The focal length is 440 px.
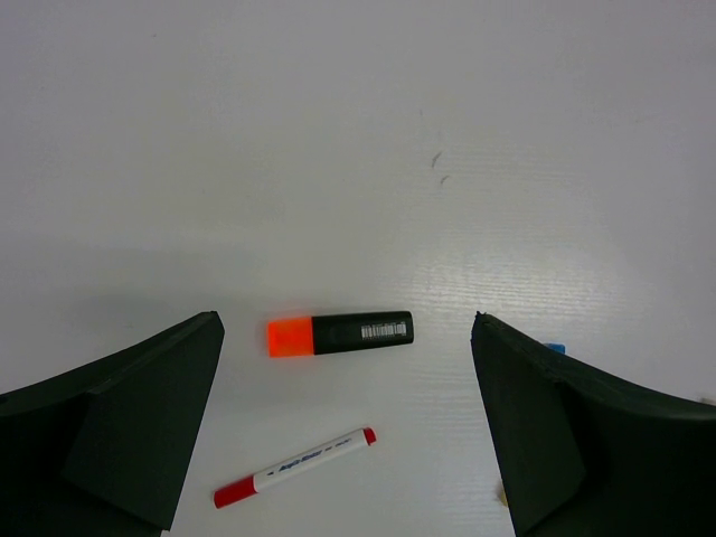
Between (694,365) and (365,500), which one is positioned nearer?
(365,500)

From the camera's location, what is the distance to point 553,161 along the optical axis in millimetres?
342

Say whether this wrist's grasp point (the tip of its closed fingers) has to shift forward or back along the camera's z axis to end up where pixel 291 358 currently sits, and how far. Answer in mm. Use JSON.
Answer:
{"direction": "forward", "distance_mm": 172}

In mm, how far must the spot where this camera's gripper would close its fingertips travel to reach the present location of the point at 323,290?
178

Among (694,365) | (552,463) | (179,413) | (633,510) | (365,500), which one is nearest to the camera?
(633,510)

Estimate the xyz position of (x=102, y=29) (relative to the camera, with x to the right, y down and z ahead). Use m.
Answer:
(-0.196, -0.180, 0.327)

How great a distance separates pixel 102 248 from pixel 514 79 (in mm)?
339

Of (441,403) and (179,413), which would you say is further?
(441,403)

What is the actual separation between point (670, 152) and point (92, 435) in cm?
42.0

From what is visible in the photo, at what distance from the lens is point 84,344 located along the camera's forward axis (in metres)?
0.31

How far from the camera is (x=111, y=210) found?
1.048ft

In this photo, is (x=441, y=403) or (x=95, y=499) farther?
(x=441, y=403)

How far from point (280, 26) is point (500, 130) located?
0.19 meters

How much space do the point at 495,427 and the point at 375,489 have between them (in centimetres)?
22.9

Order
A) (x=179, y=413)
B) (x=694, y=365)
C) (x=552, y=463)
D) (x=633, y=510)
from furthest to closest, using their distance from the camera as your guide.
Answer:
(x=694, y=365) → (x=179, y=413) → (x=552, y=463) → (x=633, y=510)

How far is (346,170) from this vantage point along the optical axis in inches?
13.07

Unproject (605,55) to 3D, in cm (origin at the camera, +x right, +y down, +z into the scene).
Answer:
(19.7, -17.2, 35.0)

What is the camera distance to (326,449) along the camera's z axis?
0.32 meters

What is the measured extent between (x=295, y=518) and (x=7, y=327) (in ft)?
0.81

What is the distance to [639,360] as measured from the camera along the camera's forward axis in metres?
0.34

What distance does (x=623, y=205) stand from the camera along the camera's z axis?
13.54 inches

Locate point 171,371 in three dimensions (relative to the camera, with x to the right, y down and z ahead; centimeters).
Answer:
(-4.9, 2.6, 11.2)

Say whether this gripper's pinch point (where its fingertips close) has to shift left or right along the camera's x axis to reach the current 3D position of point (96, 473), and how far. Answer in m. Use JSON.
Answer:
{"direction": "left", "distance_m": 0.043}

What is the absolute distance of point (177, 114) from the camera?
1.071 ft

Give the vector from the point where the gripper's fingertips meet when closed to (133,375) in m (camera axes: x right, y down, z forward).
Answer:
(-0.042, 0.004, -0.056)

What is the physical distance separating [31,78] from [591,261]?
444 mm

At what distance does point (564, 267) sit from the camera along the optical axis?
33.8cm
